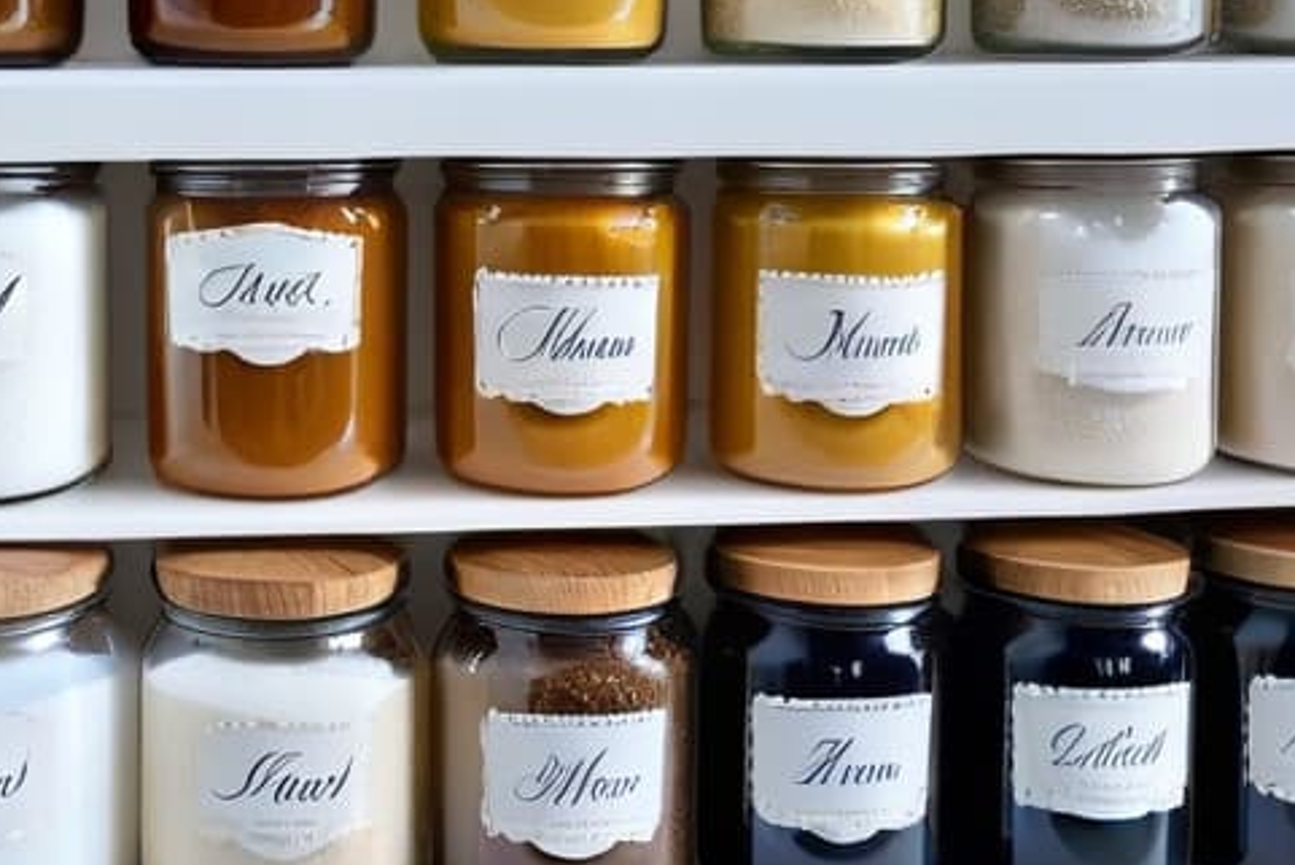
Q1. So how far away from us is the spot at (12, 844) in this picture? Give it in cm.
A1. 89.2cm.

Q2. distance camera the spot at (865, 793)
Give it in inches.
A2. 36.0in.

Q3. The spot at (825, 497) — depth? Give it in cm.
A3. 92.5cm.

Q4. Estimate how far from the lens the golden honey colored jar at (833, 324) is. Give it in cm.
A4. 91.0cm.

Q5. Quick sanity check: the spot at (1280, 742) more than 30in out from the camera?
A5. Yep.

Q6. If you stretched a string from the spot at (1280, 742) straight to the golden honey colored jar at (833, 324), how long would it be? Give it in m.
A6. 0.224m.

